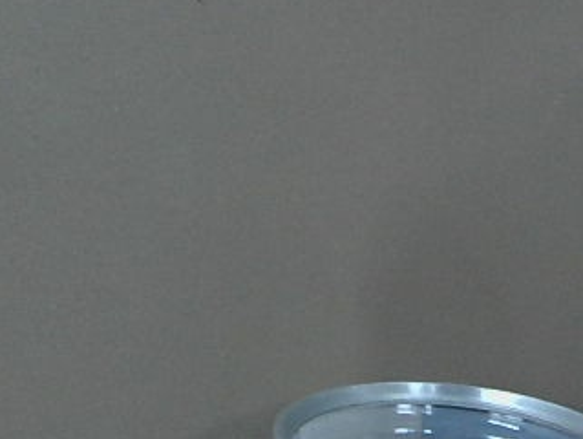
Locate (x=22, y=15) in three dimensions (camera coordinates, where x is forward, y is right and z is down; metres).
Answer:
(0.219, -0.067, -0.051)

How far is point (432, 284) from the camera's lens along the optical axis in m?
0.213

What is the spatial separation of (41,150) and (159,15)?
1.77 inches

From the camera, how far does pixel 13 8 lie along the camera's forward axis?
0.219 metres

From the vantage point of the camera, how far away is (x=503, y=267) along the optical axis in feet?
0.692

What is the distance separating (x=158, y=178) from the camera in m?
0.218

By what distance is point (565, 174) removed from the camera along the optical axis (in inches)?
8.17

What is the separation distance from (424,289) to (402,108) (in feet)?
0.151

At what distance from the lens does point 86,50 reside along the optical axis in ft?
0.715

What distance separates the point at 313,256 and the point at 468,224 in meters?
0.040

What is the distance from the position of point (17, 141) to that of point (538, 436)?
0.476ft

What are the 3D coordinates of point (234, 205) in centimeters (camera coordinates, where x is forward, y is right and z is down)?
(21.7, -1.4, -0.4)

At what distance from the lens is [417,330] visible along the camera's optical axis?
0.214 m

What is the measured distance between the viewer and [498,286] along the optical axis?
0.694 feet

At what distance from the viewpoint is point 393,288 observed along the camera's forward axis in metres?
0.214

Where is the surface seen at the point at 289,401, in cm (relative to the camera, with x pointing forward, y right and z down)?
(21.9, 0.0, 4.5)

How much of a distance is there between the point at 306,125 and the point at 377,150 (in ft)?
0.063

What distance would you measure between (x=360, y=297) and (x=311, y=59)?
0.200 ft
